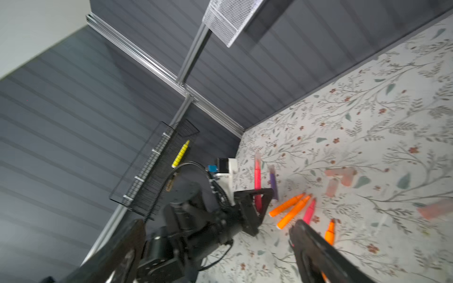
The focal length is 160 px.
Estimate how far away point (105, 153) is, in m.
0.631
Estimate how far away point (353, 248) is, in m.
0.286
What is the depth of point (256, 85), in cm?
72.7
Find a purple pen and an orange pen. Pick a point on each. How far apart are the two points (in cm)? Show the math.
Purple pen: pixel (271, 166), depth ~ 58.8 cm
Orange pen: pixel (299, 206), depth ~ 40.1 cm
Offset across the image ~ 6.5 cm
Depth offset = 58.8 - 40.1 = 18.7 cm
Straight-line distance = sqrt(offset across the image**2 + depth offset**2) = sqrt(6.5**2 + 18.7**2) = 19.8 cm
